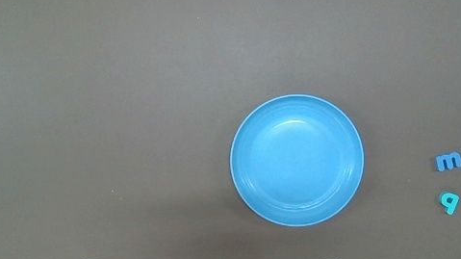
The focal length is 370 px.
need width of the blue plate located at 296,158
Roughly 7.7 inches.
